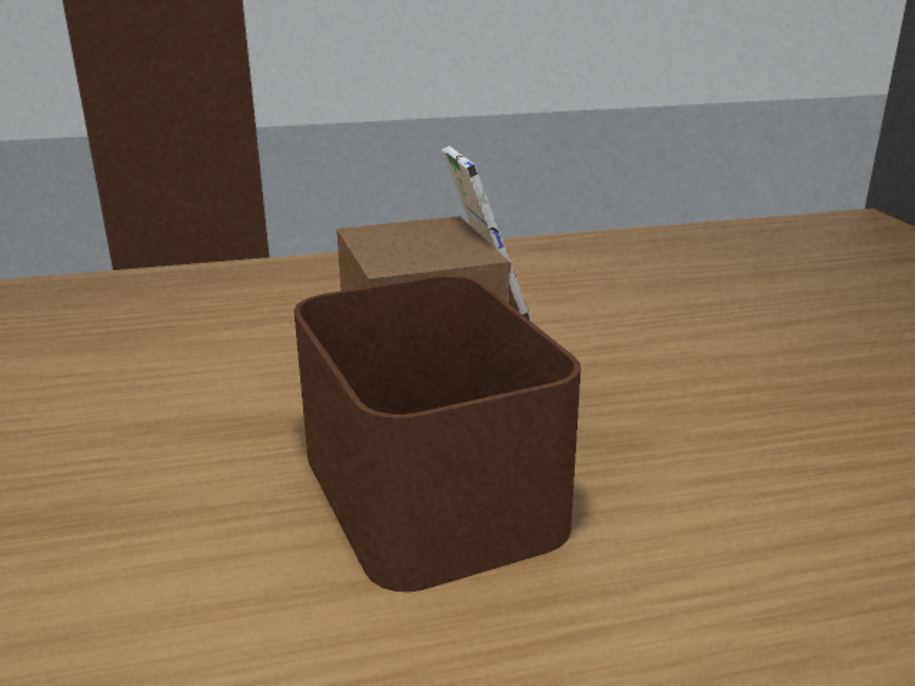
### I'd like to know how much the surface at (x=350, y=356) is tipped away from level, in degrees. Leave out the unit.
90

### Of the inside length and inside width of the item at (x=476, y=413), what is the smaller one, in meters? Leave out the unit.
0.100

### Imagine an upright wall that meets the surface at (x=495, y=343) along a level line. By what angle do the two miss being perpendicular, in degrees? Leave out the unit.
90

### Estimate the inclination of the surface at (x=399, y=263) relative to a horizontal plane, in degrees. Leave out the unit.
0

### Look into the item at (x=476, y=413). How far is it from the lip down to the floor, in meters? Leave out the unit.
0.087

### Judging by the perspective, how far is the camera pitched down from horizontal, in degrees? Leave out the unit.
26

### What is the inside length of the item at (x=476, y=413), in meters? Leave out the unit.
0.137

